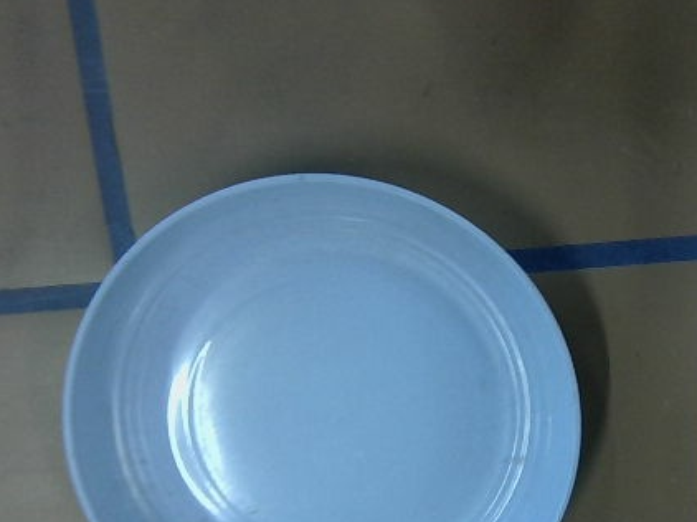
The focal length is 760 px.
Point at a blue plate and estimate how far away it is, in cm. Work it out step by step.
Location: (322, 423)
Edge pixels: (65, 419), (578, 419)
Span in pixels = 578 - 65 = 513 px
Physical span ~ 19.9 cm
Distance from the camera = focal length * physical span / span in pixels = 760 * 19.9 / 513 = 29.5 cm
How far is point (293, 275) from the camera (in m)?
0.299
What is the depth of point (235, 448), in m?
0.318
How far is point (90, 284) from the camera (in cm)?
30.5
